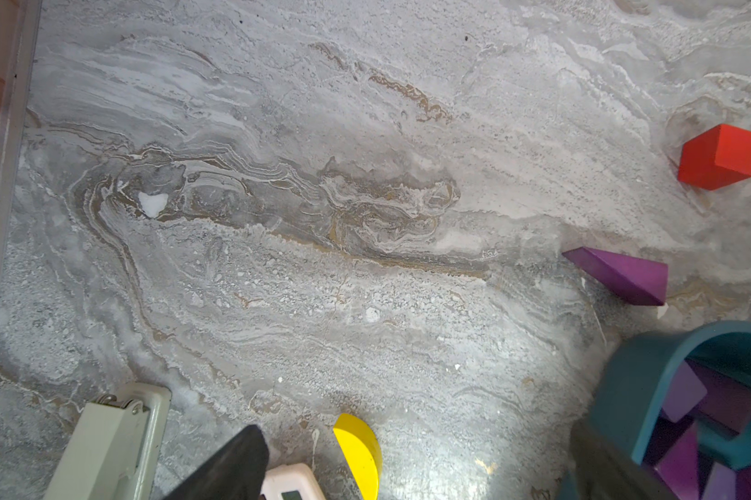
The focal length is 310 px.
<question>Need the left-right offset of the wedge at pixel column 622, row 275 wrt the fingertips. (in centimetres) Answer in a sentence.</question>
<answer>Seen from the wrist camera, the wedge at pixel column 622, row 275 is offset from the fingertips by 13.3 cm right.</answer>
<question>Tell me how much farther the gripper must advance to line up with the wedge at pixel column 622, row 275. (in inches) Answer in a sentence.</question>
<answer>Along where the gripper points, the separation between its tips and the wedge at pixel column 622, row 275 is 4.4 in.</answer>
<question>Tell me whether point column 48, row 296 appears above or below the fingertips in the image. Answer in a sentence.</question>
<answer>Point column 48, row 296 appears above the fingertips in the image.</answer>
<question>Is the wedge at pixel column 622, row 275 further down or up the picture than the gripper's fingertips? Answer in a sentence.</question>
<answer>In the picture, the wedge at pixel column 622, row 275 appears further up.</answer>
